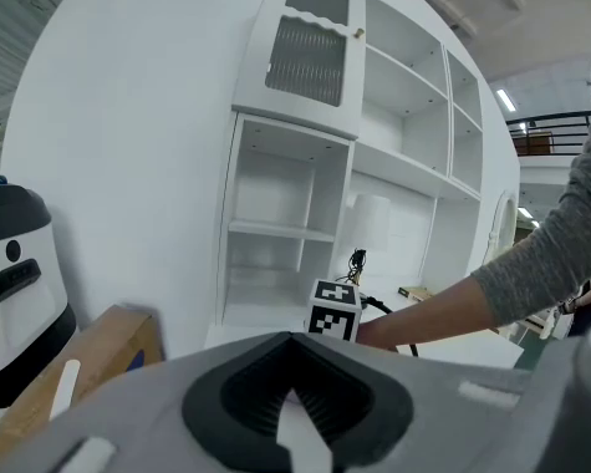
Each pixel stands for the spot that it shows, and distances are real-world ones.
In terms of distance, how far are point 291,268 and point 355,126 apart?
1.680 ft

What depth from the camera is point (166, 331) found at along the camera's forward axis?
619mm

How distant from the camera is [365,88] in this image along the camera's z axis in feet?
1.920

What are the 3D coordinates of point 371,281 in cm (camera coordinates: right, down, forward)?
(33.9, 20.2, 79.6)

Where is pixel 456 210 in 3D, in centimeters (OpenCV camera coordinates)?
(75.6, -12.3, 73.1)

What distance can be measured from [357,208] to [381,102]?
1.612ft

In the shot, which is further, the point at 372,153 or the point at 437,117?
the point at 437,117

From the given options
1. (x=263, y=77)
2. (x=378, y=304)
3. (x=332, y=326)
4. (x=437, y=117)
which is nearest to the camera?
(x=332, y=326)

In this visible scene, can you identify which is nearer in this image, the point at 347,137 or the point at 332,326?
the point at 332,326

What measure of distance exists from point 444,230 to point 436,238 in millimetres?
62

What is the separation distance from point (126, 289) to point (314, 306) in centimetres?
75.7

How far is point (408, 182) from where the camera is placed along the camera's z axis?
0.683 m

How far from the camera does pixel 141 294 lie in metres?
0.571

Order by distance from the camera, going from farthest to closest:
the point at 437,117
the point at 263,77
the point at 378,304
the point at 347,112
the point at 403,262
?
the point at 403,262 > the point at 437,117 > the point at 347,112 > the point at 263,77 > the point at 378,304

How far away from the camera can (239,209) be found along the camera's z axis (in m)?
0.618

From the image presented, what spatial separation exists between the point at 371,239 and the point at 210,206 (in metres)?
0.523

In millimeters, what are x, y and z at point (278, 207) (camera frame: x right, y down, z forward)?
(-61, -103, 651)

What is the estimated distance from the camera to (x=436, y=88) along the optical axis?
46.8 cm

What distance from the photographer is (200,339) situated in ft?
2.169

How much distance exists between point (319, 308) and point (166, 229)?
0.590 m

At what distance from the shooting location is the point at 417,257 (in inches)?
34.72

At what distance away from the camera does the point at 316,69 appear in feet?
1.170
